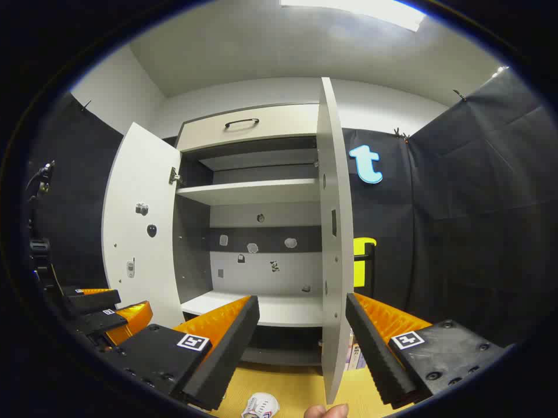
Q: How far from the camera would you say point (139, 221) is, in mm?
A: around 385mm
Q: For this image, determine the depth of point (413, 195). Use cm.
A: around 99.4cm
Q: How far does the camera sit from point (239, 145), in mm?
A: around 566mm
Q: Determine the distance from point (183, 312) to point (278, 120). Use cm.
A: around 78.4cm
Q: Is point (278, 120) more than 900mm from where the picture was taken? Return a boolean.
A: false
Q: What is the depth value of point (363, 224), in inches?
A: around 38.5in
